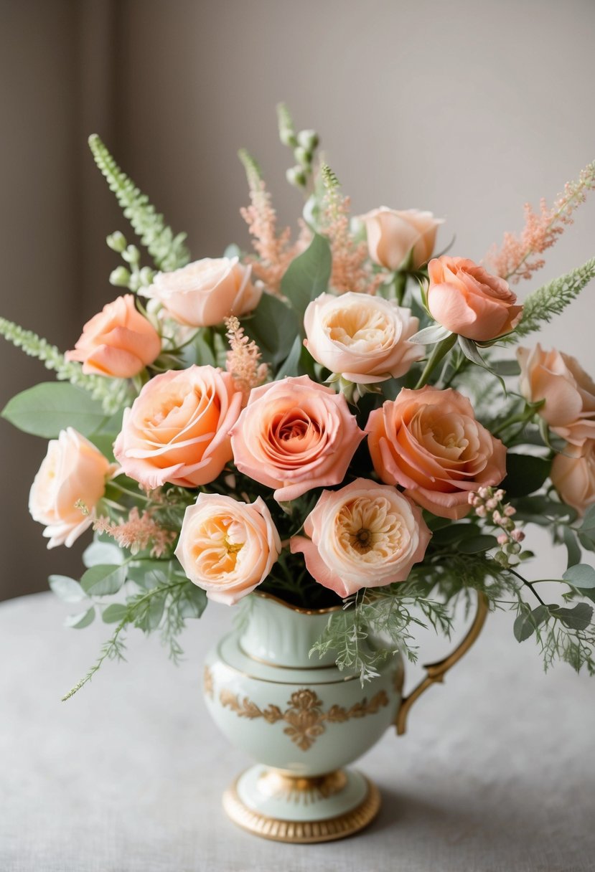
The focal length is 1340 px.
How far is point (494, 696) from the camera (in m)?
1.185
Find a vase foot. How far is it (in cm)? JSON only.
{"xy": [302, 804], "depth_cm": 98.6}
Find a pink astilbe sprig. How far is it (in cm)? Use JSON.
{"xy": [267, 232], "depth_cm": 95.9}
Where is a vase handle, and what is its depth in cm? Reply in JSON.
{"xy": [442, 665], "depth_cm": 98.3}
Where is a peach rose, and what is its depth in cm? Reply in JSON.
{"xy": [433, 448], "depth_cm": 82.0}
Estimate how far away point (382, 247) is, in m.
0.940
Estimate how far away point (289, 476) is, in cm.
79.4
